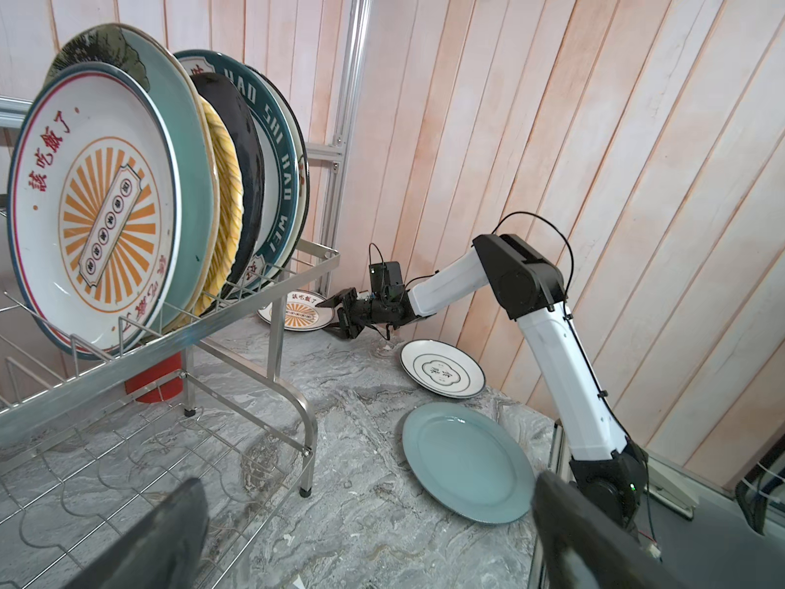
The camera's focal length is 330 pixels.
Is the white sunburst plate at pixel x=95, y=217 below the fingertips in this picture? No.
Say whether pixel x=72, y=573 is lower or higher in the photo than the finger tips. Lower.
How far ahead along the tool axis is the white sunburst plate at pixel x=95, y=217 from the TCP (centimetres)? 17.6 cm.
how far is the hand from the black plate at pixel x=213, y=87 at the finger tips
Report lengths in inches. 12.5 in.
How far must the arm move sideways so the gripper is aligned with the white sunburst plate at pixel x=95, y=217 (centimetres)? 19.0 cm left.
